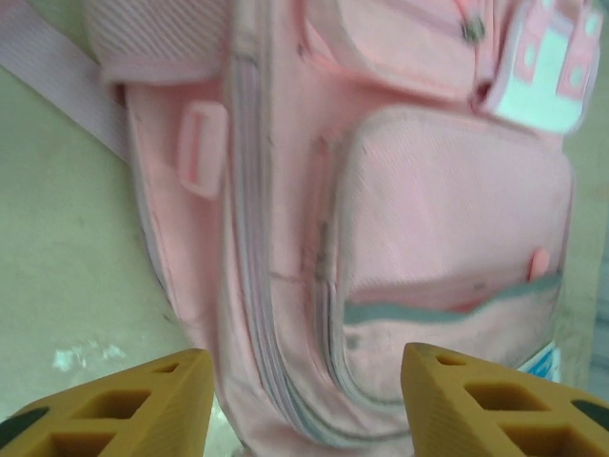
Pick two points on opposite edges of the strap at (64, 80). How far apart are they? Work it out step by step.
Real size ~ 2.5 cm
Opposite edges: (48, 99), (86, 55)
Size in the image = sqrt((86 - 48)**2 + (99 - 55)**2) = 58 px
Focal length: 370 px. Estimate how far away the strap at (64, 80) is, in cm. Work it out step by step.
Depth = focal length * real size / size in the image = 370 * 2.5 / 58 = 15.9 cm
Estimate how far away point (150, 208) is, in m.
0.16
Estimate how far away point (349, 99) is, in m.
0.16
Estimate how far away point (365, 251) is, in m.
0.17
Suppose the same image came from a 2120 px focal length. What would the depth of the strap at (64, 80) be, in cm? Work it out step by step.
Depth = focal length * real size / size in the image = 2120 * 2.5 / 58 = 91.4 cm
